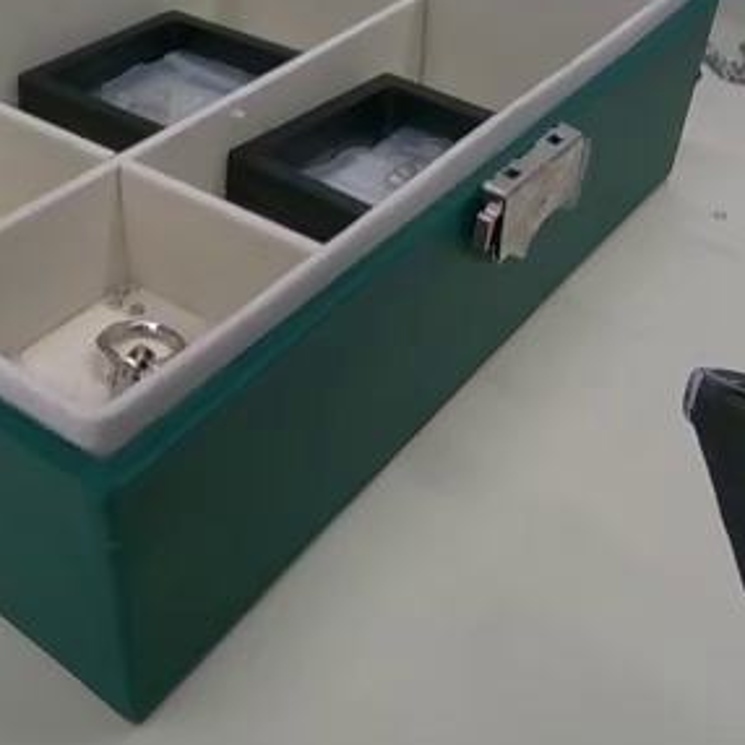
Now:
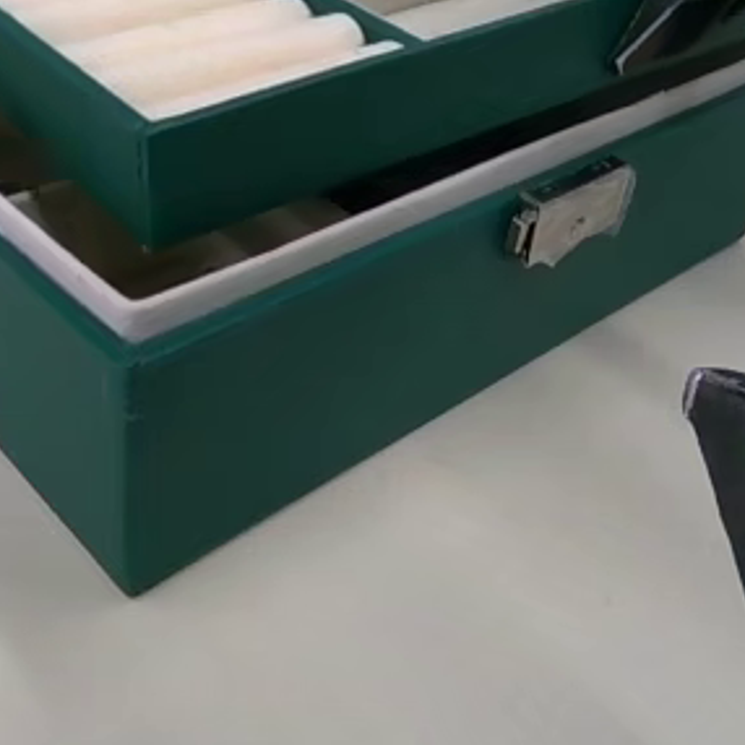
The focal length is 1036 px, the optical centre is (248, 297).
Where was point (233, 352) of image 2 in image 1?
[218, 439]
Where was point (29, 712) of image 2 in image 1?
out of view
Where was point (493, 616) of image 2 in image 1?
[531, 653]
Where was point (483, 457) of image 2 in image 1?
[473, 469]
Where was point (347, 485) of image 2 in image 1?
[340, 532]
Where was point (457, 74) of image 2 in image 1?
moved
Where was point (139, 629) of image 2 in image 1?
out of view
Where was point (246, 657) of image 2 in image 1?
out of view
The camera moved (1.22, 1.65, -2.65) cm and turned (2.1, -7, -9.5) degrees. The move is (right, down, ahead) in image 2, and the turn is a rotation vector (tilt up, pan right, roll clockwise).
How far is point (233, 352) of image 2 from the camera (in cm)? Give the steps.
Same point in image 1: (218, 439)
Lens distortion: small
Corrected for the turn = (218, 439) rotated by (-2.1, 7, 9.5) degrees = (318, 482)
Parallax in y = 482 - 352 = 130 px
Pixels from centre = 482 - 297 = 185 px
Depth = (focal length * move down - pixels from centre * move ahead) / parallax = (1036 * 1.65 - 185 * (-2.65)) / 130 = (1709.4 - (-490.25)) / 130 = 2199.65 / 130 = 16.9 cm
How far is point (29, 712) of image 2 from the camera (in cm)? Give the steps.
Same point in image 1: out of view, so can't triangulate
Estimated depth: about 17.4 cm
